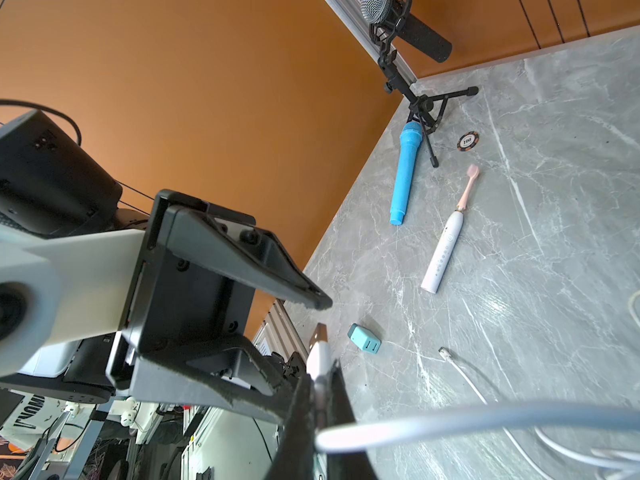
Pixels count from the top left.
### Quick one: how much further out is the blue toy microphone @ (404,174) than the small loose connector @ (443,353)? In centimeters, please.
18.1

### How far back from the lens is the surface at (187,15)? In centimeters, please.
55.2

### I'd like the distance from the camera to the electric toothbrush @ (443,245). In centimeters, please.
44.2

### At what distance from the camera does the surface at (7,157) appear? In centimeters, please.
13.4

